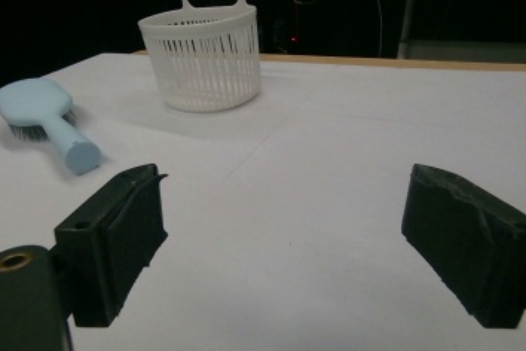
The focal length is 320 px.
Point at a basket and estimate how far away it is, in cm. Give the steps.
Position in the image: (205, 58)
Edges: (150, 57), (258, 49)
Apparent span = √((258 - 150)² + (57 - 49)²) = 108 px
Real span ≈ 11.8 cm
Depth = focal length × real span / apparent span = 320 × 11.8 / 108 = 35.0 cm
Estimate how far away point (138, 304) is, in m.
0.172
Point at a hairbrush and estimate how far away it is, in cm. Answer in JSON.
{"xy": [46, 118], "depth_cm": 33.0}
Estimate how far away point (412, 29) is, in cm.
148.9
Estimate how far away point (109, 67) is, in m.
0.577
